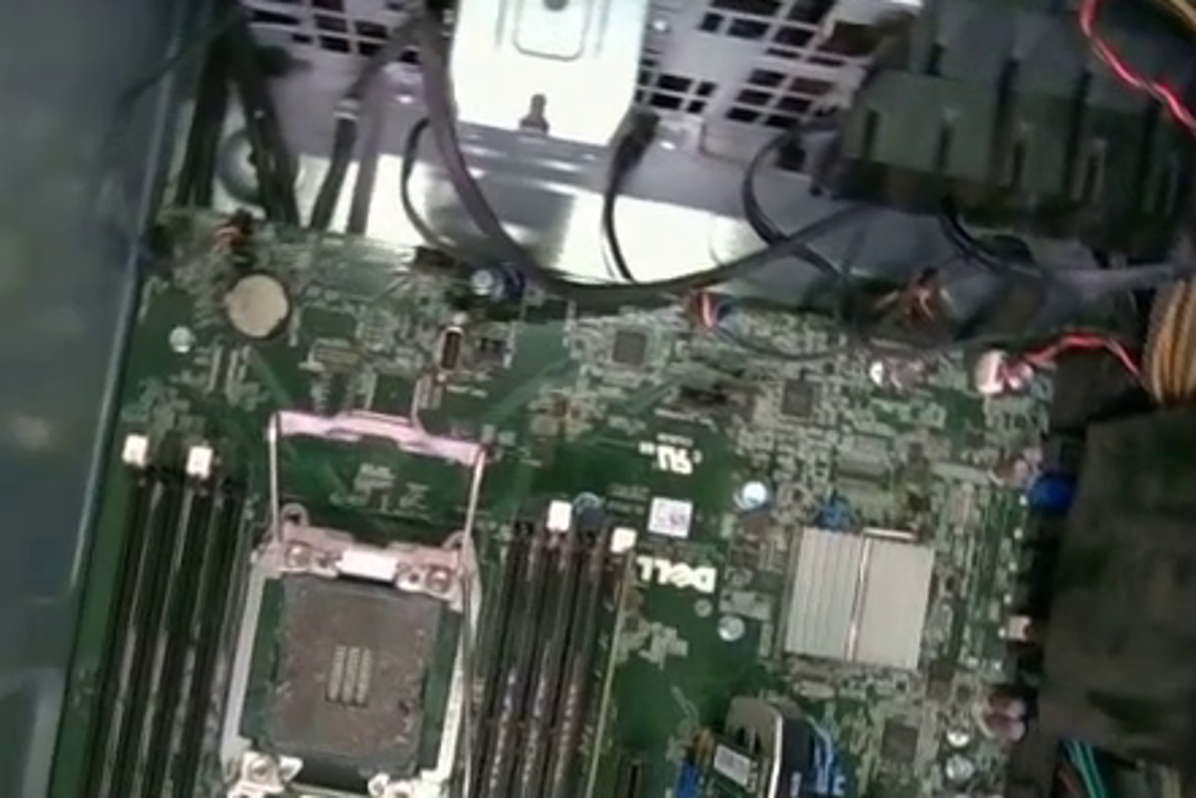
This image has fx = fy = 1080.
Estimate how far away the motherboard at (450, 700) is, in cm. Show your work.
Physical size ~ 30.7 cm
Edges: (79, 639), (1000, 791)
Apparent size = sqrt((1000 - 79)**2 + (791 - 639)**2) = 933 px
Depth = focal length * physical size / apparent size = 1080 * 30.7 / 933 = 35.5 cm
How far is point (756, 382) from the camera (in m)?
0.36
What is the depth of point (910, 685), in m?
0.35
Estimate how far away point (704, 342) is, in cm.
35.7
